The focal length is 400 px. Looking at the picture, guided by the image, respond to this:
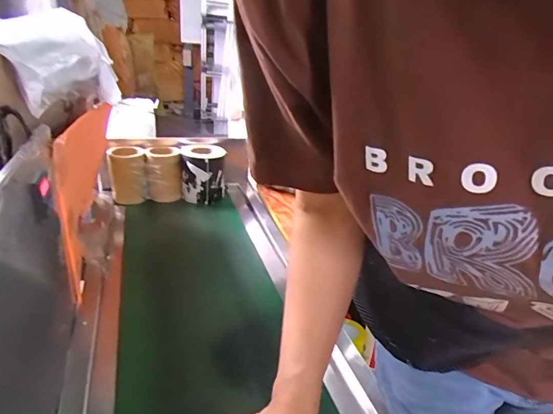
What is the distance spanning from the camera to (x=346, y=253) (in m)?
0.399

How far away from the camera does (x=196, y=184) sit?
3.803 ft

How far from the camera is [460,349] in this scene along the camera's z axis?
36.3cm

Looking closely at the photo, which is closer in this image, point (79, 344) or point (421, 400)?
point (421, 400)

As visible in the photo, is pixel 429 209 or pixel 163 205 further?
pixel 163 205

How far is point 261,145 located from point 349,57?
0.148 meters

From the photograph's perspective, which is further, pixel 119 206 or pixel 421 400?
pixel 119 206

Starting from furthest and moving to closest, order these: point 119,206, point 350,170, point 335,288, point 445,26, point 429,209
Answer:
point 119,206, point 335,288, point 350,170, point 429,209, point 445,26

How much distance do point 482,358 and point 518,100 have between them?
0.277 m

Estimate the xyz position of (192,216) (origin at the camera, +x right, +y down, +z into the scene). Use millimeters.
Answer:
(-234, 28, 1132)

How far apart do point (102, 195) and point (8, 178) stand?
716mm

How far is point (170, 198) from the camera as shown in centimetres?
117.4

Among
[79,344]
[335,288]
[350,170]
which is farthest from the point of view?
[79,344]

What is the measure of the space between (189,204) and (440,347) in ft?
3.026

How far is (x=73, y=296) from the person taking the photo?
70.9 cm

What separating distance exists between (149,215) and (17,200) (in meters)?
0.668

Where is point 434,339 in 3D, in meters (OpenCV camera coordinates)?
(0.148, 0.125, 0.363)

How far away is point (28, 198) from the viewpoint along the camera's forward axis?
0.473 metres

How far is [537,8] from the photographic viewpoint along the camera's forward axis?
160 millimetres

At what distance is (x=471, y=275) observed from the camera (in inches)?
9.39

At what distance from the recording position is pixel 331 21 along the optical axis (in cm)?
22.0

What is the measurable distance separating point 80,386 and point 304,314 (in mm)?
421

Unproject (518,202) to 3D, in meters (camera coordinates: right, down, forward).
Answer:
(0.120, -0.002, 0.196)
